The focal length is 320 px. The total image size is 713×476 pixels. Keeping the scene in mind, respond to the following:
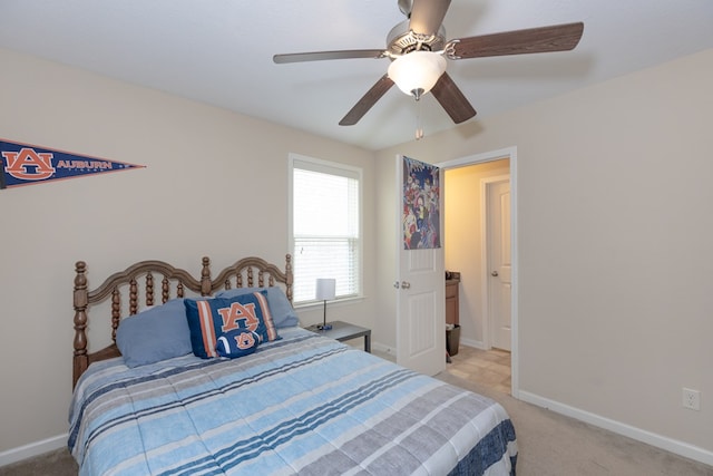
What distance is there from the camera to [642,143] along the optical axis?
7.27 feet

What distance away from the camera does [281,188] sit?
3.18m

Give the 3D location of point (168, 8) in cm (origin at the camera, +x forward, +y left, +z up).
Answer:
(160, 95, 116)

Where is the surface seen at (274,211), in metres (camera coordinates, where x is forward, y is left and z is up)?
(3.14, 0.81, 0.26)

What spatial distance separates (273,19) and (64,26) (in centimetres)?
116

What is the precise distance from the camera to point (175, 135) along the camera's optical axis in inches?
101

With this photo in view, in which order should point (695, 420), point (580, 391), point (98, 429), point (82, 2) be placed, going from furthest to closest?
point (580, 391)
point (695, 420)
point (82, 2)
point (98, 429)

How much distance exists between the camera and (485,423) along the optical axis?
4.38 feet

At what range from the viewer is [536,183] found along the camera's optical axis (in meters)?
2.73

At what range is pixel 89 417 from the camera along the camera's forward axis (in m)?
1.36

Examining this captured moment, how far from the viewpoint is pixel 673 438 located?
2.08 metres

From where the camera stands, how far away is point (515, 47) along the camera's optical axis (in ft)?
4.32

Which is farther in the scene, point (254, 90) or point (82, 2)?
point (254, 90)

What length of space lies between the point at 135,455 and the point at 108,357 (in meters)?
1.43

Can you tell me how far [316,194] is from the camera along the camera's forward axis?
11.6 ft

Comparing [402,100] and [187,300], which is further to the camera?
[402,100]

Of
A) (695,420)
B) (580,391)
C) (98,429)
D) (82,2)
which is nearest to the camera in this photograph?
(98,429)

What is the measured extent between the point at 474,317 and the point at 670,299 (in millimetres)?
2273

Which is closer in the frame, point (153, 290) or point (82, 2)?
point (82, 2)

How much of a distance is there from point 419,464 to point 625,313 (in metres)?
2.11

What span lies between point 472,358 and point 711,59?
3224mm

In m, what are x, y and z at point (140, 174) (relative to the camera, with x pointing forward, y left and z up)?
(2.39, 1.62, 0.48)

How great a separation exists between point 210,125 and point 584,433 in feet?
12.4
